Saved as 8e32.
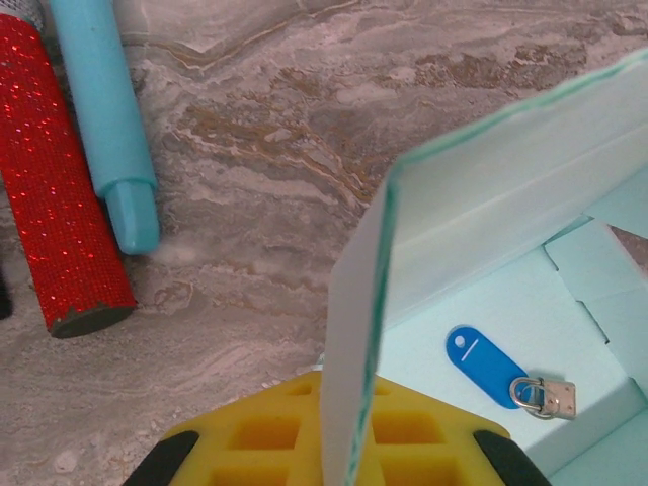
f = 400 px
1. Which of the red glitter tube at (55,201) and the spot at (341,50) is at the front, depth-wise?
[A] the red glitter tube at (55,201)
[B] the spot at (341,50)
[A] the red glitter tube at (55,201)
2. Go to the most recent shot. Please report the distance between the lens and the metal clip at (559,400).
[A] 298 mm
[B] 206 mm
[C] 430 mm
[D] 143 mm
[B] 206 mm
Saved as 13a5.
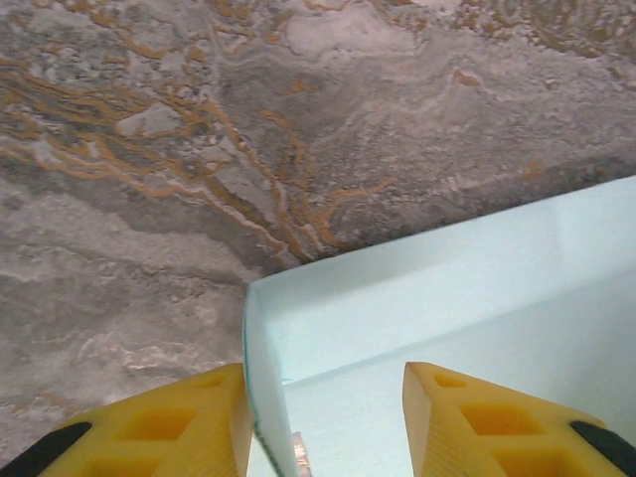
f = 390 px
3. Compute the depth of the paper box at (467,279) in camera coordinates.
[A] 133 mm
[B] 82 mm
[A] 133 mm
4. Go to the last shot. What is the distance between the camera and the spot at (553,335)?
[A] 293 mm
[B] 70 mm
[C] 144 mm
[C] 144 mm
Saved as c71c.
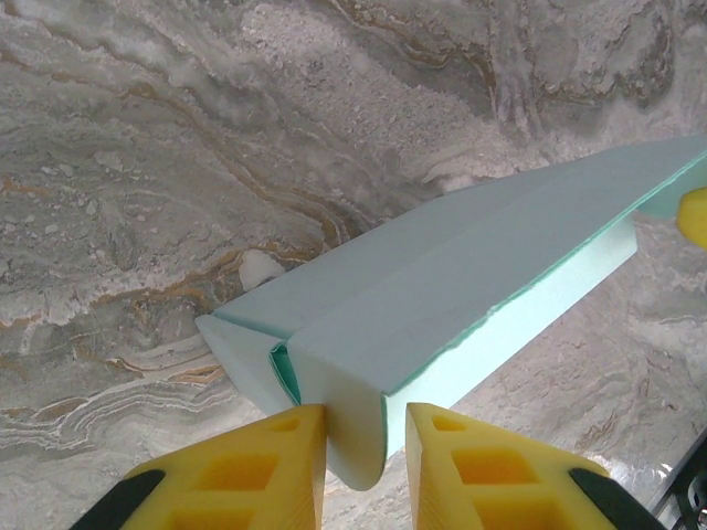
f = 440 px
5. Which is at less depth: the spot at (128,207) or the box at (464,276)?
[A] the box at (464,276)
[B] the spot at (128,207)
[A] the box at (464,276)
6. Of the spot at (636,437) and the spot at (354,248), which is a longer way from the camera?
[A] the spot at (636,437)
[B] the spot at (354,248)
[A] the spot at (636,437)
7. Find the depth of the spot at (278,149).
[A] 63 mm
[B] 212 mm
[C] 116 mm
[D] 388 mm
[B] 212 mm
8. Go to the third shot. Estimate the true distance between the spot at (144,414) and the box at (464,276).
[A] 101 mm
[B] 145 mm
[B] 145 mm
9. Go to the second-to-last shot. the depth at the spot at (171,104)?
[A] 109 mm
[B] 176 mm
[A] 109 mm
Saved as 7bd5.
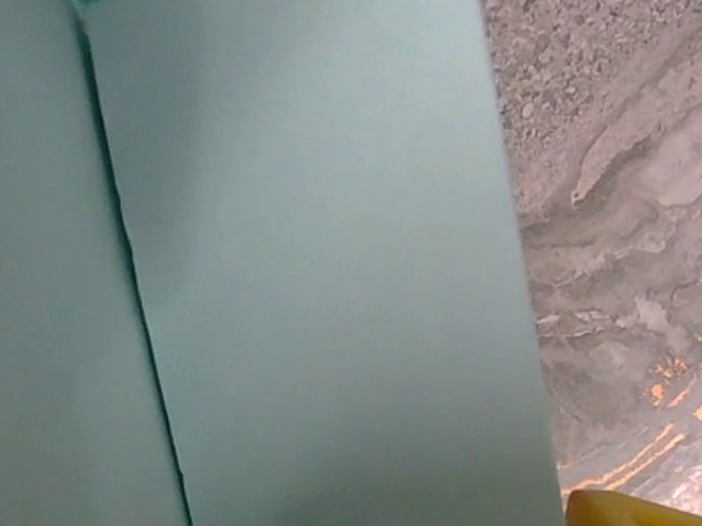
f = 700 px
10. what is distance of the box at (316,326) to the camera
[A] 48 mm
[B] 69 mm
[B] 69 mm
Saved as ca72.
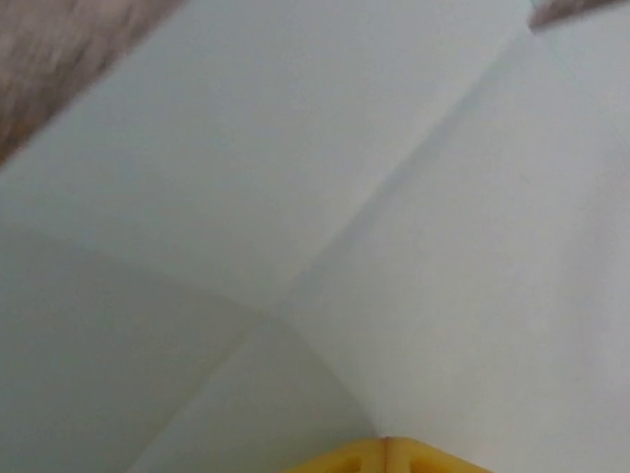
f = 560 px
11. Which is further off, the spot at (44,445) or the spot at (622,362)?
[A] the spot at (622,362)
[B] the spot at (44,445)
[A] the spot at (622,362)
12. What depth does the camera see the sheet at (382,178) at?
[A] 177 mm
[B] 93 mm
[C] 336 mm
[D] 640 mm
[B] 93 mm
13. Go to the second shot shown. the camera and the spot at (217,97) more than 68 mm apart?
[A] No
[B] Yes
[B] Yes
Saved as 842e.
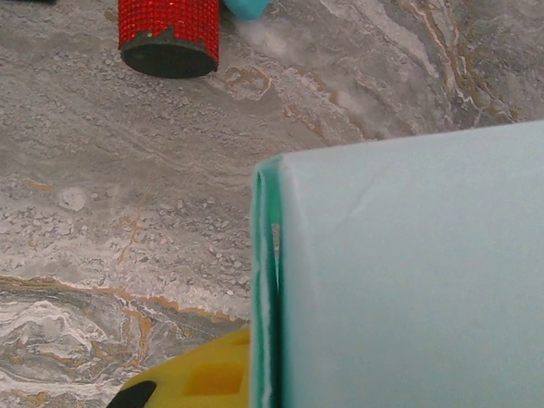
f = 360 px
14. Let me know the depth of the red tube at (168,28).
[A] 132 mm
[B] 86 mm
[A] 132 mm
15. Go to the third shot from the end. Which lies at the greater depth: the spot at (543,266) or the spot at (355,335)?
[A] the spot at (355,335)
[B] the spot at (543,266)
[B] the spot at (543,266)
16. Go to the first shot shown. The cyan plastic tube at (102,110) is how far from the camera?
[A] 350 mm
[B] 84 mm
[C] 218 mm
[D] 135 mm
[C] 218 mm
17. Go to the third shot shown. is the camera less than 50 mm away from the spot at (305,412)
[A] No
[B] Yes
[A] No
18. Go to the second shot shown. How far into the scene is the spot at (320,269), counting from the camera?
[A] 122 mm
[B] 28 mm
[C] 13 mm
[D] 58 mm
[A] 122 mm
